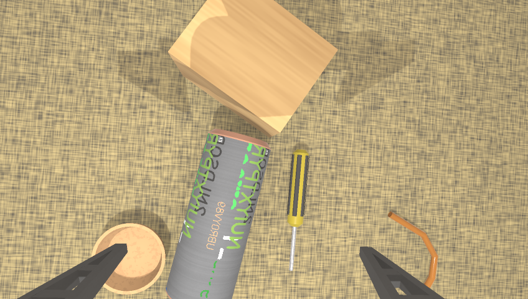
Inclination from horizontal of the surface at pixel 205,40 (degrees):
0
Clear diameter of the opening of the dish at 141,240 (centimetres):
5
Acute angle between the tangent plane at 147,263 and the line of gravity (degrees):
90
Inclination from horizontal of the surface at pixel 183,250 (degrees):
47
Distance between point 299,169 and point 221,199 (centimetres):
8
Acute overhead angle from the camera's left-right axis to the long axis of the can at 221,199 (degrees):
75
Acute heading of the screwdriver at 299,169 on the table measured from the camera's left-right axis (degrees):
85
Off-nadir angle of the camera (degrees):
7
